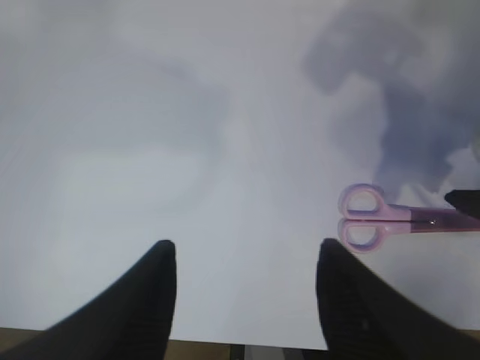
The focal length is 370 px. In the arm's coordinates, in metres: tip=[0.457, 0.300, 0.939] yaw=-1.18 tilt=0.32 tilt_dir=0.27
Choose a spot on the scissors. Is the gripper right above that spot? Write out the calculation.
Scissors: at (388, 219)
Spot straight below the gripper: (235, 200)
Gap right in the image ≈ 0.124 m
Gap up in the image ≈ -0.014 m
Image right, in the arm's axes = (cos(yaw), sin(yaw)) = (cos(-1.18), sin(-1.18)) = (0.381, -0.925)
Image up, in the arm's axes = (-sin(yaw), cos(yaw)) = (0.925, 0.381)
Move = gap right × image right + gap up × image up = 0.124 × (0.381, -0.925) + (-0.014) × (0.925, 0.381) = (0.034, -0.120) m
Goal = tip + move = (0.457, 0.300) + (0.034, -0.120) = (0.491, 0.180) m
Length of the move = √(0.034² + (-0.120)²) = 0.125 m
Lined up (within 0.02 m)? 0.125 ≥ 0.02, so no
